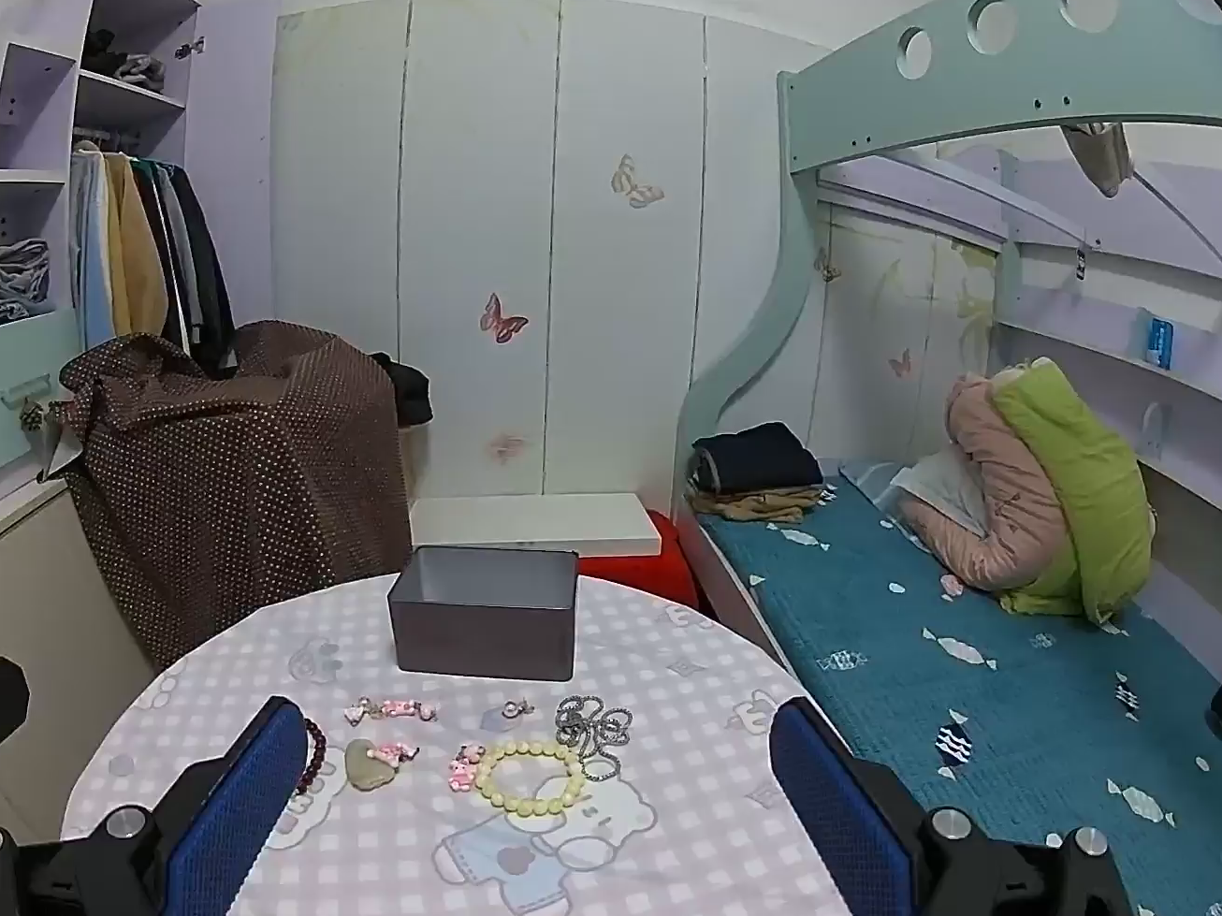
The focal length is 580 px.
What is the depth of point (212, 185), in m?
1.122
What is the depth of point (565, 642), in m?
0.429
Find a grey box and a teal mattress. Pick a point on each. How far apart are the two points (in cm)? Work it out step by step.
Grey box: pixel (493, 613), depth ~ 42.3 cm
Teal mattress: pixel (909, 702), depth ~ 76.5 cm
Offset across the image ~ 66.5 cm
Depth offset = 76.5 - 42.3 = 34.2 cm
Distance = sqrt(offset across the image**2 + depth offset**2) = sqrt(66.5**2 + 34.2**2) = 74.8 cm
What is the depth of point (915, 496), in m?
1.262
